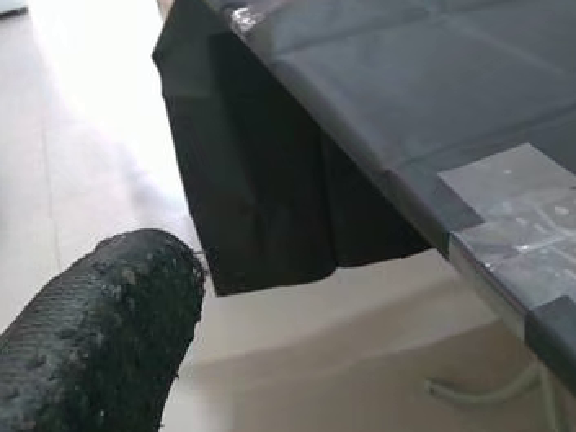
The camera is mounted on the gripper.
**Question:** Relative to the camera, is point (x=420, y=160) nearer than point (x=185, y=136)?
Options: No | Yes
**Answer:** Yes

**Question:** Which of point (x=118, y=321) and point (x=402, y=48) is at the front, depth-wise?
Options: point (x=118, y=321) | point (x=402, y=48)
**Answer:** point (x=118, y=321)

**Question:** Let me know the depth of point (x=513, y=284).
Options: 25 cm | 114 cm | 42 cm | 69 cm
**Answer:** 25 cm

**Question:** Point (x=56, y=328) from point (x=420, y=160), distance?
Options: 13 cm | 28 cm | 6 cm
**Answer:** 28 cm

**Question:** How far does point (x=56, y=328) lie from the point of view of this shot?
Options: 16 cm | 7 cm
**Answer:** 7 cm

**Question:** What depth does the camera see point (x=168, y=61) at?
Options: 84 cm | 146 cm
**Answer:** 84 cm

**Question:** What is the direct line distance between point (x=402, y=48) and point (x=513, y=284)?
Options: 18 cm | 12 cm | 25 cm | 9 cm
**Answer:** 25 cm

